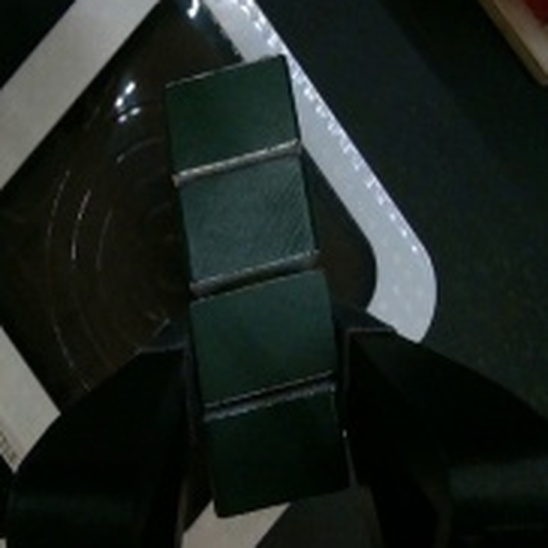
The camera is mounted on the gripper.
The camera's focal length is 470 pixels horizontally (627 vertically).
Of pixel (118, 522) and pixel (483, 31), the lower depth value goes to pixel (118, 522).
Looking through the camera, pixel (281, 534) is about 208 mm away.
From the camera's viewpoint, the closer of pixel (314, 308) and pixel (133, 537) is pixel (133, 537).
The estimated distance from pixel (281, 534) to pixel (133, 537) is 151 mm.
